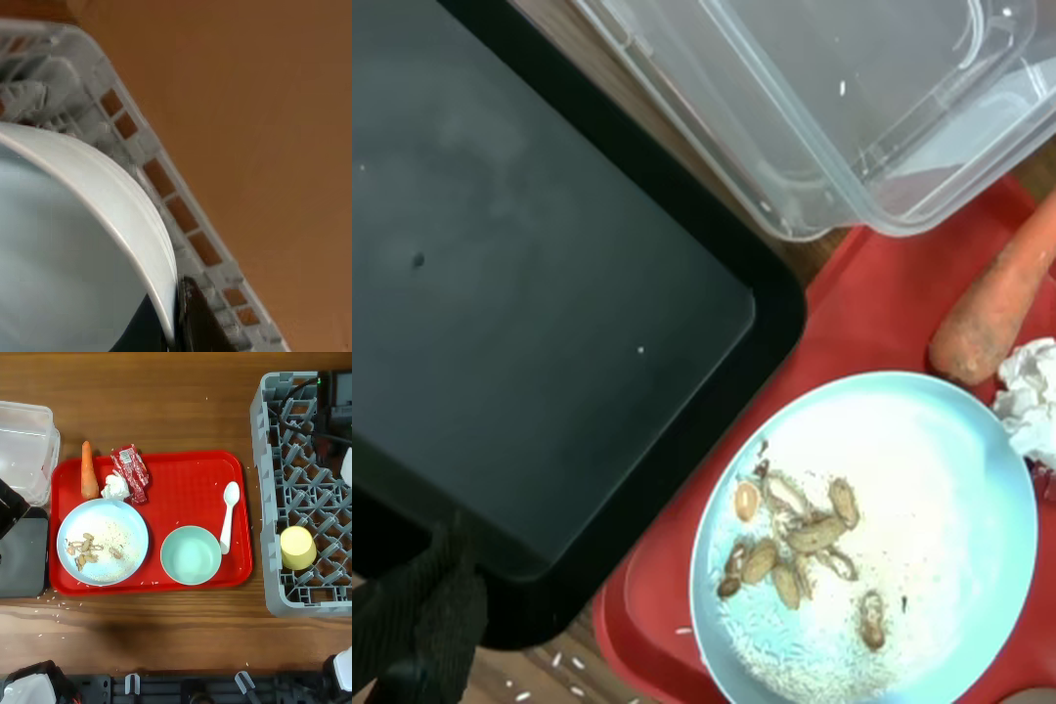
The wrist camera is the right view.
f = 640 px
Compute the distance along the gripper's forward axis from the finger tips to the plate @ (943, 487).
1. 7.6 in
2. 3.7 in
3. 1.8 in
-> 1. 7.6 in
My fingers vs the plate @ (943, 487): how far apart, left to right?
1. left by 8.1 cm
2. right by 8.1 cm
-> 2. right by 8.1 cm
